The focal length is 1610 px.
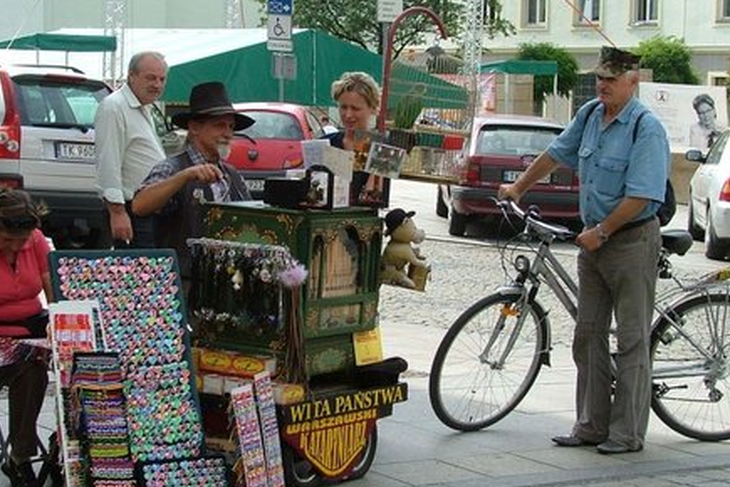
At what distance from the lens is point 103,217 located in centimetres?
1516

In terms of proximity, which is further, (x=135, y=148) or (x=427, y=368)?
(x=427, y=368)

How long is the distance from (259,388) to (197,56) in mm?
22185

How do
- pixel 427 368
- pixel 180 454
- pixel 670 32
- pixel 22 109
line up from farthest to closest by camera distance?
pixel 670 32 → pixel 22 109 → pixel 427 368 → pixel 180 454

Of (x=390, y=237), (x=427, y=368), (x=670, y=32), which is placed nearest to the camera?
(x=390, y=237)

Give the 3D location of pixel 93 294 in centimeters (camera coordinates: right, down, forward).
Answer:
(-105, 20, 626)

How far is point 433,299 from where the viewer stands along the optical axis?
14477mm

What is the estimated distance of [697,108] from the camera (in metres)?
33.0

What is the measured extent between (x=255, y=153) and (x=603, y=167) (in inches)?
499

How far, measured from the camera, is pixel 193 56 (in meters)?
28.0

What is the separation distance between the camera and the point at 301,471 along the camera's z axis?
6.83m

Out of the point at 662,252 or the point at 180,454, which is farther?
the point at 662,252

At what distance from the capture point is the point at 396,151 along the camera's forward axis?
715cm

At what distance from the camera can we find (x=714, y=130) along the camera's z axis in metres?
33.2

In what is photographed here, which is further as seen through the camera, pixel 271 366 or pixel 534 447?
pixel 534 447

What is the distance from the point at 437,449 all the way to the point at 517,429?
2.39 ft

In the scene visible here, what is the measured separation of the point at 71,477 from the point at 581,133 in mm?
3372

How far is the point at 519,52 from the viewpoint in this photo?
5961 centimetres

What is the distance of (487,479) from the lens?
716 centimetres

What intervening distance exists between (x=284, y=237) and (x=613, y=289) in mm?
1960

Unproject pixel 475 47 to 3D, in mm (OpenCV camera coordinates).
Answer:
(2089, -3688, 30363)

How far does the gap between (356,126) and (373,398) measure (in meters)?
1.32

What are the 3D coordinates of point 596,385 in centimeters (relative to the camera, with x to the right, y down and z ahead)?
(114, 70, 789)
